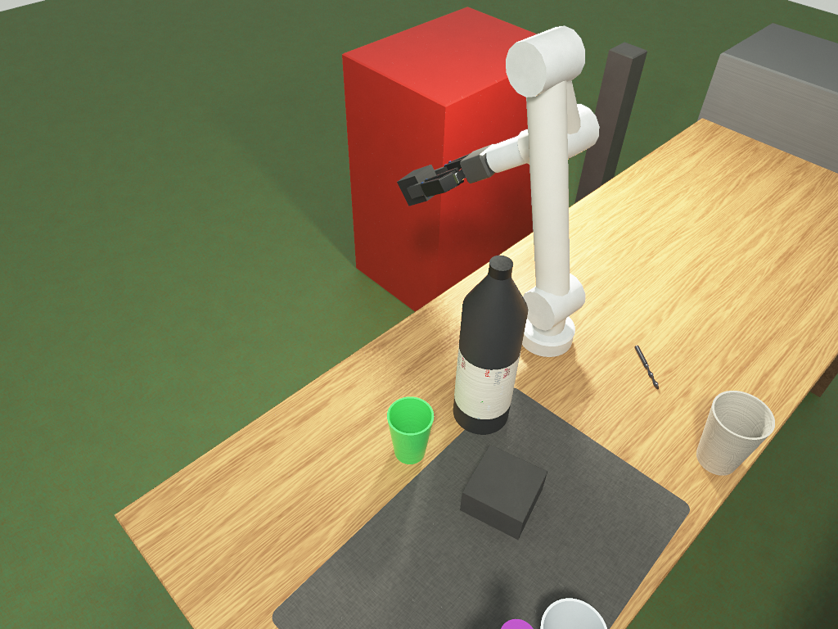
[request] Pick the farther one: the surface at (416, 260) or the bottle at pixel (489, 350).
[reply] The surface at (416, 260).
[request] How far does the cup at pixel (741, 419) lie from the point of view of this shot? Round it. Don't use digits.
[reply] Ninety-seven centimetres.
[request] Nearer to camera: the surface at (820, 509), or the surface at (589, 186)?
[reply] The surface at (820, 509).
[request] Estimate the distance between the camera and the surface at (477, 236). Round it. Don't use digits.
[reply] Two hundred eleven centimetres.
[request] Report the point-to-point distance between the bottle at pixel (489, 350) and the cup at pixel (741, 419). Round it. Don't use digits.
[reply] Forty centimetres.
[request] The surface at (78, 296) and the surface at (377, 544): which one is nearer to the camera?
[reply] The surface at (377, 544).
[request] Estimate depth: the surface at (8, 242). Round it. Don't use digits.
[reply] Two hundred fifty centimetres.
